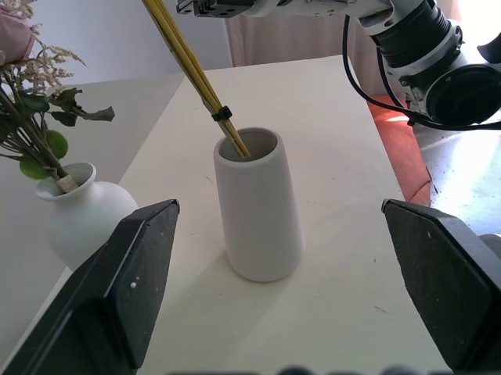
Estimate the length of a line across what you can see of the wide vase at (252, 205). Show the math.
True size: about 6.7 cm
Edges: (221, 210), (294, 199)
Apparent size = sqrt((294 - 221)^2 + (210 - 199)^2) = 74 px
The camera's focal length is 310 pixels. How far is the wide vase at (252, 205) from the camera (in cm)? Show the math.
Depth = focal length * true size / apparent size = 310 * 6.7 / 74 = 28.1 cm
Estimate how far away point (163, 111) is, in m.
0.642
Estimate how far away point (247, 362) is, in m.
0.250
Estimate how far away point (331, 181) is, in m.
0.399
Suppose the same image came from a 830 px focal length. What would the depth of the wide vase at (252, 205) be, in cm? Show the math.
Depth = focal length * true size / apparent size = 830 * 6.7 / 74 = 75.1 cm
